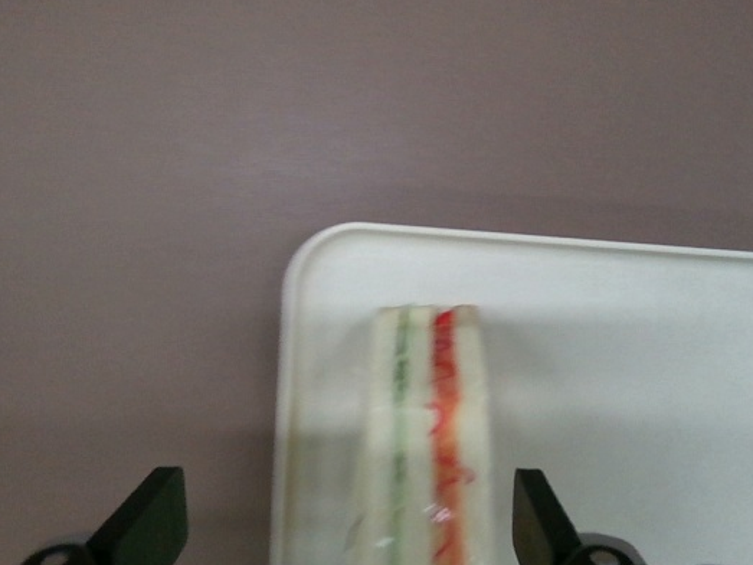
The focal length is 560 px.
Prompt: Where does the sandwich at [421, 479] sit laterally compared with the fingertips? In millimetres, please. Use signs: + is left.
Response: -22

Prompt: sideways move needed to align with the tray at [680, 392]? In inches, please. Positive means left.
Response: -6.2

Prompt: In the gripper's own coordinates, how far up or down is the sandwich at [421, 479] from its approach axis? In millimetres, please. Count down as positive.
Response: 21

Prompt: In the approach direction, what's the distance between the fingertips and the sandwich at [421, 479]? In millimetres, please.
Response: 38

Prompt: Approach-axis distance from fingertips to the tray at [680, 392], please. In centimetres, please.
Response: 11.8

